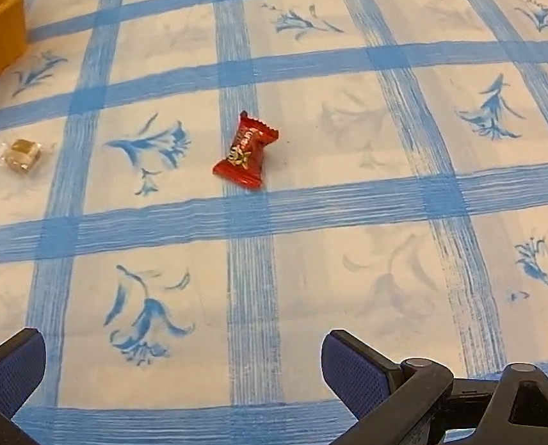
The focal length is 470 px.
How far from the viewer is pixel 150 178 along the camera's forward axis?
0.283 meters

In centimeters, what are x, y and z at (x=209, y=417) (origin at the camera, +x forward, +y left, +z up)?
(20.5, 2.7, -8.9)

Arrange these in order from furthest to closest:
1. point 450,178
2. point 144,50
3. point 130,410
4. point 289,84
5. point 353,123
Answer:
point 144,50 > point 289,84 > point 353,123 > point 450,178 > point 130,410

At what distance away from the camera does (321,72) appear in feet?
1.060

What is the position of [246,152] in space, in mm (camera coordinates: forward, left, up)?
(268, 15, 39)

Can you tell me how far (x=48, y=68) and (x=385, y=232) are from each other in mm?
303

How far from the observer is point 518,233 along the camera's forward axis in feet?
0.802

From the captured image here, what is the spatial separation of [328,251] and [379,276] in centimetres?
3.0

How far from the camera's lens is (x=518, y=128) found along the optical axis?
0.284 meters

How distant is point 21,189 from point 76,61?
13.5 centimetres

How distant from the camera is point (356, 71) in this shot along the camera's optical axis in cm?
32.1

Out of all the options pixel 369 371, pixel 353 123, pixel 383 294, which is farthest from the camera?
pixel 353 123

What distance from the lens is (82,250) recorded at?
25.9 centimetres

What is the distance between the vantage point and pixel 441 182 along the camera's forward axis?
0.875 ft

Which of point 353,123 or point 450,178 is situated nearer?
point 450,178

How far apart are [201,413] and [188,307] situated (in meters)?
0.055

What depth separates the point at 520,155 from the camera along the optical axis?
273mm

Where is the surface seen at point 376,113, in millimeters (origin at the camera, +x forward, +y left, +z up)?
(298, -67, 69)

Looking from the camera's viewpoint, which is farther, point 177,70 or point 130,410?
point 177,70

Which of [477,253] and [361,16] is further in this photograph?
[361,16]

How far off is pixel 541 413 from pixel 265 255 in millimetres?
183

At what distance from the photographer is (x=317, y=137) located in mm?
291

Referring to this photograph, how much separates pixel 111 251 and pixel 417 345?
17.0 centimetres
